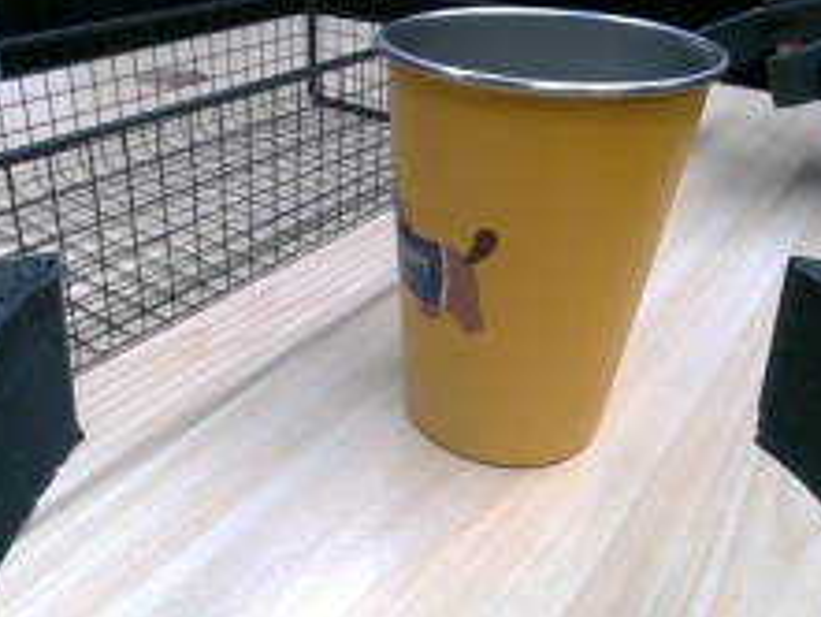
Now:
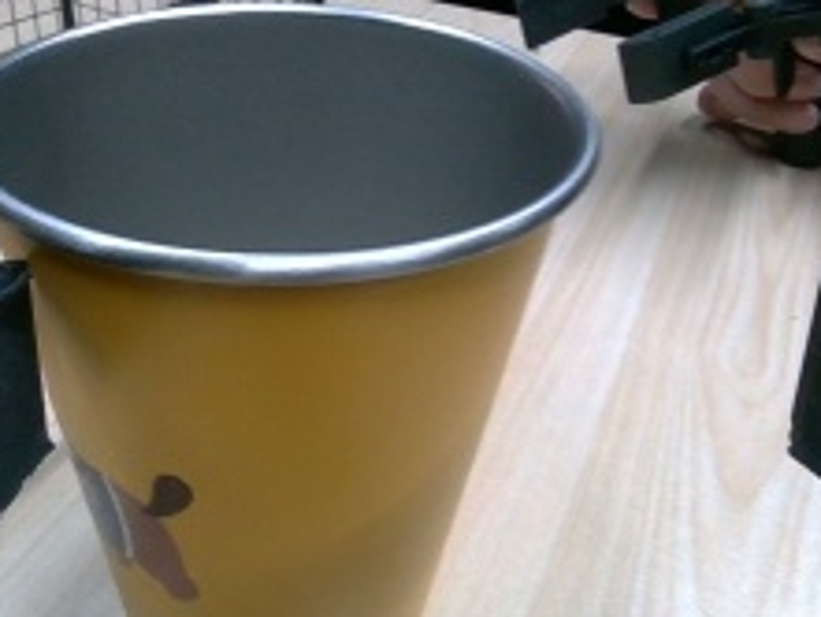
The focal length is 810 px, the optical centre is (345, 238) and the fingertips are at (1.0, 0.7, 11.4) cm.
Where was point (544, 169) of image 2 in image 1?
[688, 67]
